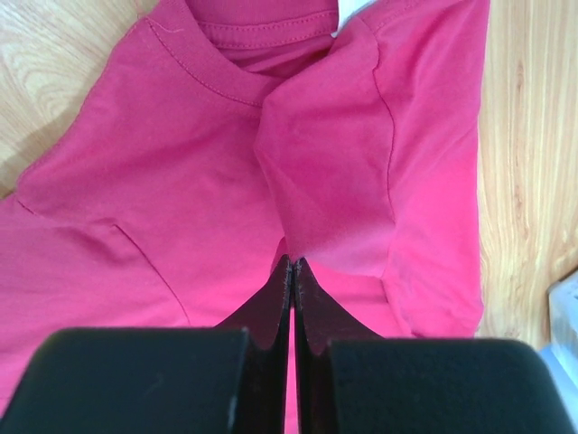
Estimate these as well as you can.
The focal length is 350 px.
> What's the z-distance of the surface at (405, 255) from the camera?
31.6 cm.
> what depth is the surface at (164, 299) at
25.4 cm.
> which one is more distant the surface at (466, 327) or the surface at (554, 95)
The surface at (466, 327).
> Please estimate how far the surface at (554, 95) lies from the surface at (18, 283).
42.6 cm.
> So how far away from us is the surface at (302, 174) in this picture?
20.8 cm.
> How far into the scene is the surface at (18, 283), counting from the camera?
20.6 cm.
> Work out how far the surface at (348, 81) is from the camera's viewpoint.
20.5 cm.
